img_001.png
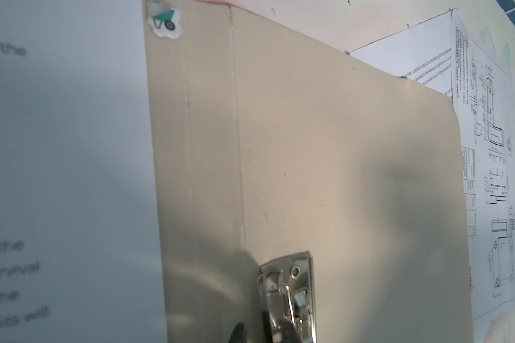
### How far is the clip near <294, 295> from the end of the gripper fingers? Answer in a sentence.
The fingertips are 24 mm from the clip near <294, 295>.

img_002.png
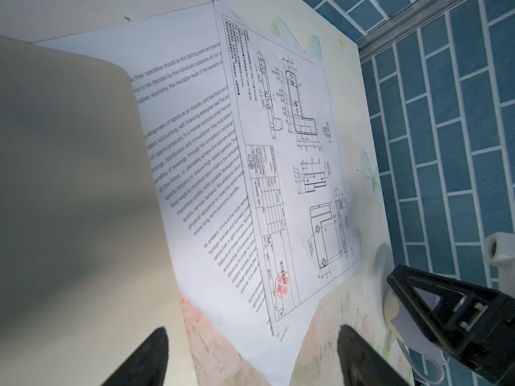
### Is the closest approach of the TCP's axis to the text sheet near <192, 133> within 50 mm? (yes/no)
no

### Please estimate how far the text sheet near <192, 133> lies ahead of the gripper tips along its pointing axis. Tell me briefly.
116 mm from the fingertips.

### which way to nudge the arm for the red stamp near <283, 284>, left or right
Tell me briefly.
Right for the red stamp near <283, 284>.

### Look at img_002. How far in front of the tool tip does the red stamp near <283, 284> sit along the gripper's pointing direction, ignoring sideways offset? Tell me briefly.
Roughly 105 mm.

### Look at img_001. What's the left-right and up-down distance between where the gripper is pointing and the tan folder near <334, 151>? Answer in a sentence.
Translate 42 mm right and 49 mm up.

